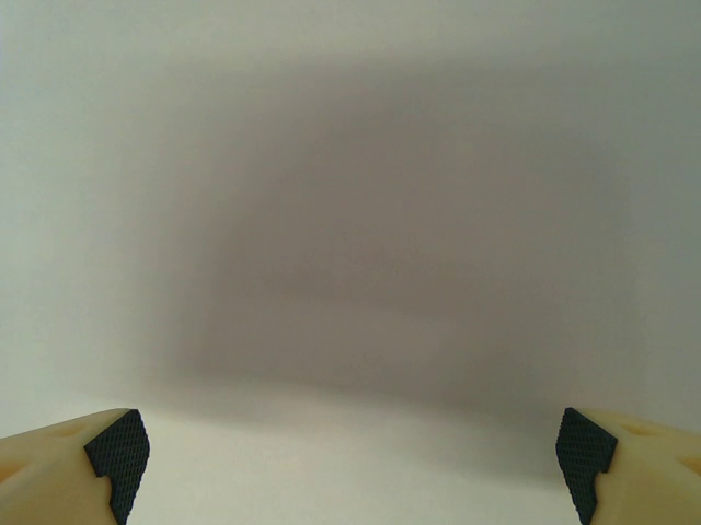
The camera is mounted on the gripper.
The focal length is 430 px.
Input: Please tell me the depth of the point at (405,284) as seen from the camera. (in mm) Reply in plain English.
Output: The point at (405,284) has a depth from the camera of 109 millimeters.
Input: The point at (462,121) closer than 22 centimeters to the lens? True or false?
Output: true
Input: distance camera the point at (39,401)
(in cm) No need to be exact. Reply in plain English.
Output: The estimated depth of the point at (39,401) from the camera is 12 centimeters.
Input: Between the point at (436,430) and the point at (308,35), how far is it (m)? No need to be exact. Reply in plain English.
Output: As the crow flies, the point at (308,35) to the point at (436,430) is 0.11 meters.
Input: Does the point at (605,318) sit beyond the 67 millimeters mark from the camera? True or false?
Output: true
